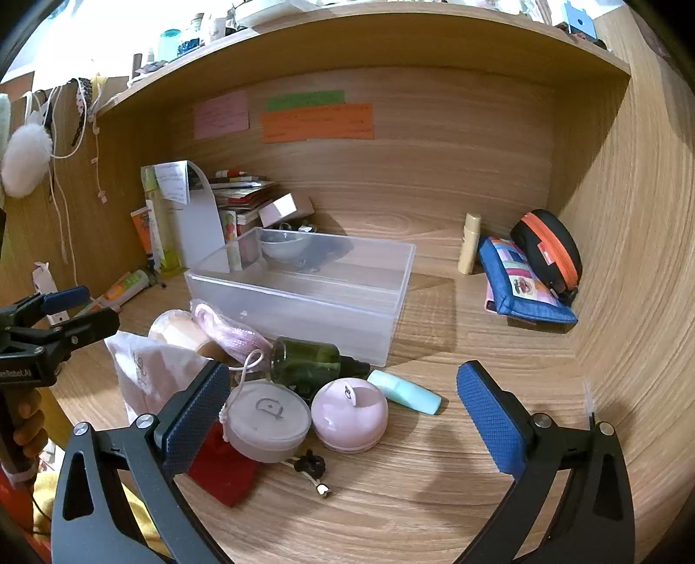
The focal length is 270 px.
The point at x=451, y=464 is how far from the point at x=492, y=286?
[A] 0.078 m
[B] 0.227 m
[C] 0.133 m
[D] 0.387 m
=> B
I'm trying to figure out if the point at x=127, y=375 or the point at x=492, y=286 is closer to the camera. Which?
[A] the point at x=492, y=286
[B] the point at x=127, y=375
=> B
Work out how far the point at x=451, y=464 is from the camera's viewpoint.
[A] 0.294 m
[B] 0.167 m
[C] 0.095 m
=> B
